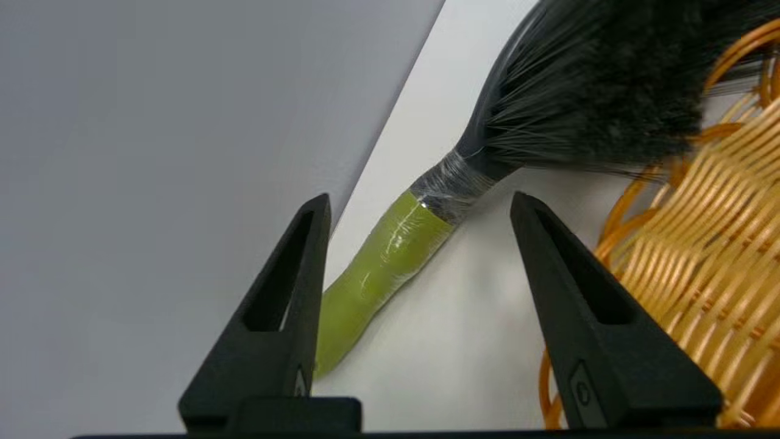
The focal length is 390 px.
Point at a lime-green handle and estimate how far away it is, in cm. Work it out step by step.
Position in the image: (410, 232)
Edge pixels: (346, 269), (385, 302)
Apparent size = √((385 − 346)² + (302 − 269)²) = 51 px
True size ≈ 2.5 cm
Distance from the camera = focal length × true size / apparent size = 390 × 2.5 / 51 = 19.1 cm
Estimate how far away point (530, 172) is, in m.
0.183
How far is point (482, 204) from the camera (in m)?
0.193
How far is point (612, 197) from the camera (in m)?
0.161
